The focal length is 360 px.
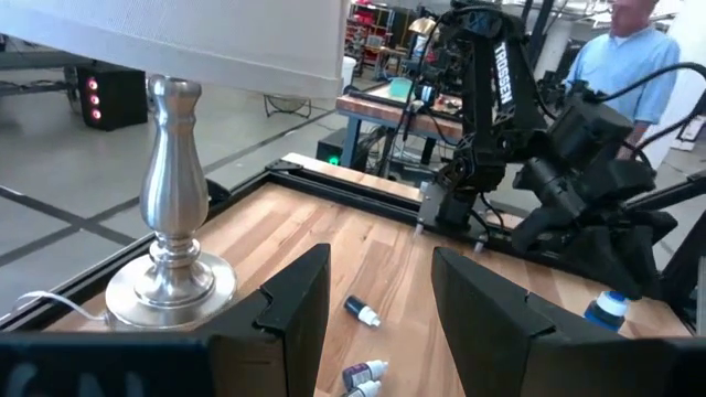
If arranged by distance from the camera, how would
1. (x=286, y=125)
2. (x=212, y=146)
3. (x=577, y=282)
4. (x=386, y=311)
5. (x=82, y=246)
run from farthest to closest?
(x=286, y=125), (x=212, y=146), (x=82, y=246), (x=577, y=282), (x=386, y=311)

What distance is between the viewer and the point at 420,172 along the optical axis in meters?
2.555

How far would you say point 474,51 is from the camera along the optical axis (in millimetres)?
586

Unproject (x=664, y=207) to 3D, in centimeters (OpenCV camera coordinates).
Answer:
(47.5, 0.9, 54.2)

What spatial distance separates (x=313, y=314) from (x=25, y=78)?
4950 mm

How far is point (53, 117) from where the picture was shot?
3.483m

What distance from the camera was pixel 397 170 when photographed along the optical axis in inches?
105.47

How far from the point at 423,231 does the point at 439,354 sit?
0.292 meters

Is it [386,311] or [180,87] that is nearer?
[180,87]

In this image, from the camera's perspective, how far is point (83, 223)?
6.825ft

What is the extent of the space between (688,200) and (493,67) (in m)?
0.368

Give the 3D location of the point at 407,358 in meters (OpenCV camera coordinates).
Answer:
(0.058, 0.173, 0.392)

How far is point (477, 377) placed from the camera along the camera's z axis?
79mm

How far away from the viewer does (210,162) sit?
10.257ft

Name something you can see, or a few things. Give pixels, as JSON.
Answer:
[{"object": "light blue shirt", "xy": [633, 61]}]

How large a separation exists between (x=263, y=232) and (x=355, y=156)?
5.092 feet

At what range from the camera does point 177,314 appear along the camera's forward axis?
1.130 feet

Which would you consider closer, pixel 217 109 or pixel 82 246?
pixel 82 246
